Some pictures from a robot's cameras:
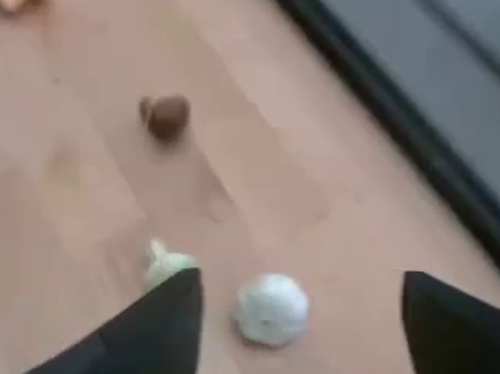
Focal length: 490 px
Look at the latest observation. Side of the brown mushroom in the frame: left.
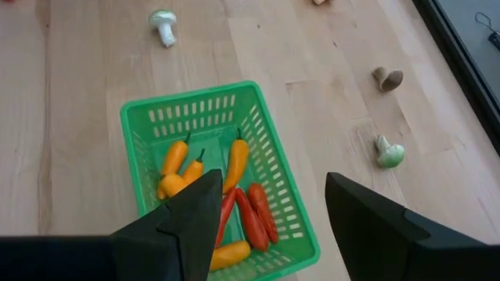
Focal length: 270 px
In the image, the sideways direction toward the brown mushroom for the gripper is right.
